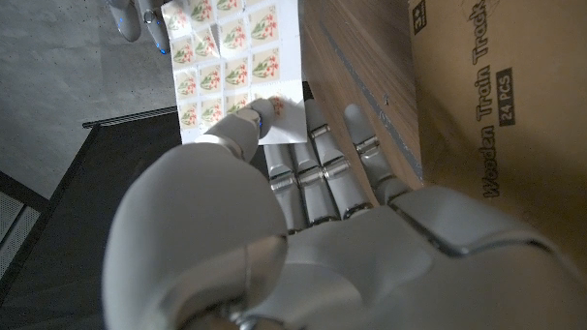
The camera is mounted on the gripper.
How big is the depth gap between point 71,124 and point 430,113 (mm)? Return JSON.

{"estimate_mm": 786}

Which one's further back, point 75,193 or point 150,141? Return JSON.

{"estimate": "point 150,141"}

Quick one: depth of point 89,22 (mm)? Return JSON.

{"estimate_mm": 752}

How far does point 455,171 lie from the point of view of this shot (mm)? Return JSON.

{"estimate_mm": 174}

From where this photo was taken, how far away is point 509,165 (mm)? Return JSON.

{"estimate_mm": 134}

